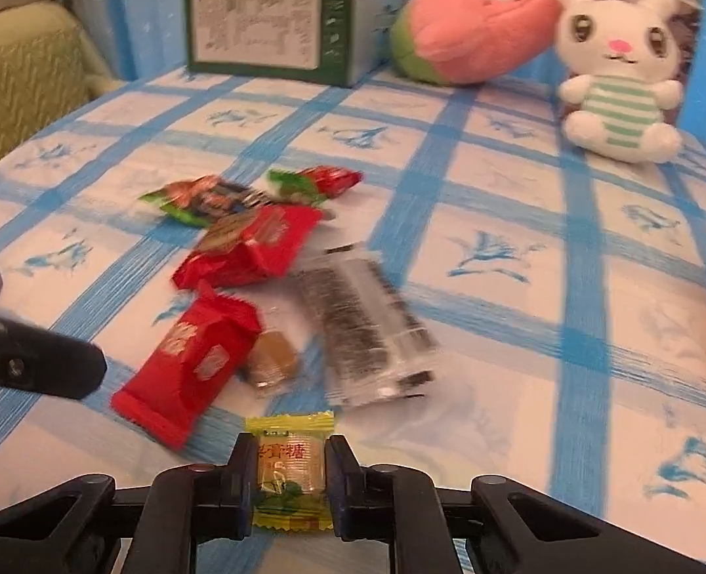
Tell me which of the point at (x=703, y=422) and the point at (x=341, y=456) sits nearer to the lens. point at (x=341, y=456)
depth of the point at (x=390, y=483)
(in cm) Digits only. 9.3
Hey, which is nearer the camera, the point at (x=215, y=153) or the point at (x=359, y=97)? point at (x=215, y=153)
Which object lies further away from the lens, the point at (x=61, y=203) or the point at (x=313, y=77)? point at (x=313, y=77)
